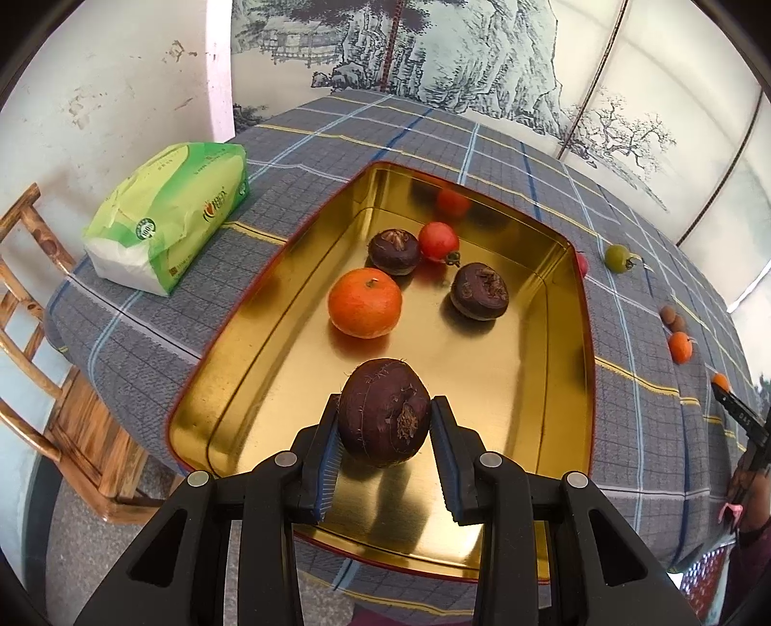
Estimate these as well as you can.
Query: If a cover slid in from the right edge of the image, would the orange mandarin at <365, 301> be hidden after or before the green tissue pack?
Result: Before.
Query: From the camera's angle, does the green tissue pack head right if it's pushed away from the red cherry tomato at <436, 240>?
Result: No.
